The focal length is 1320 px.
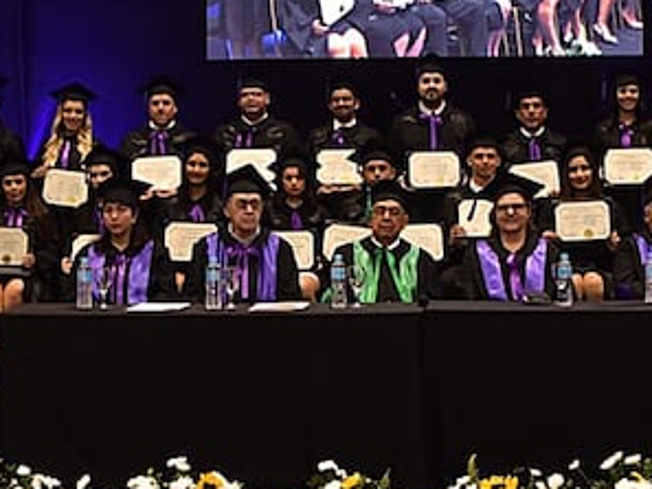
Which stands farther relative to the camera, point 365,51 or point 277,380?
point 365,51

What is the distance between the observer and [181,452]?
4.87 m

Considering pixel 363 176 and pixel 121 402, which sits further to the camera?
pixel 363 176

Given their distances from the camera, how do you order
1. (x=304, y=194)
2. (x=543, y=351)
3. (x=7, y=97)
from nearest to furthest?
(x=543, y=351) < (x=304, y=194) < (x=7, y=97)

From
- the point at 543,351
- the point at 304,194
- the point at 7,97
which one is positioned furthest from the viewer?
the point at 7,97

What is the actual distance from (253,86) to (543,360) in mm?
4773

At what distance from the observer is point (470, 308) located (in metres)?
4.87

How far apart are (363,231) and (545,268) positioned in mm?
1114

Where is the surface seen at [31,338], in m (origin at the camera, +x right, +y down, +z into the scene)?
(-1.06, 0.34, 4.90)

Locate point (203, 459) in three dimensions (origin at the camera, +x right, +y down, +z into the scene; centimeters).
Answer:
(-44, 78, 488)

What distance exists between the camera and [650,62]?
10043 millimetres

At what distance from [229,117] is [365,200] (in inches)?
96.3

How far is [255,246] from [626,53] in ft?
13.0

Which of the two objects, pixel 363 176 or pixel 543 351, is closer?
pixel 543 351

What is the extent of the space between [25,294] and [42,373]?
10.5 ft

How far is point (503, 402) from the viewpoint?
4.75m

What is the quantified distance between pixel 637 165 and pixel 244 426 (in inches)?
168

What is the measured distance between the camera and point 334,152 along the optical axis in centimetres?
844

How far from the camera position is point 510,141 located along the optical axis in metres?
8.93

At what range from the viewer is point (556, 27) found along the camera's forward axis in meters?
9.33

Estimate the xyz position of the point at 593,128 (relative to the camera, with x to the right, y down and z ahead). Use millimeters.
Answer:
(1974, -857, 9619)

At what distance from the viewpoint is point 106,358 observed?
4.89m

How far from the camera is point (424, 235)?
753cm
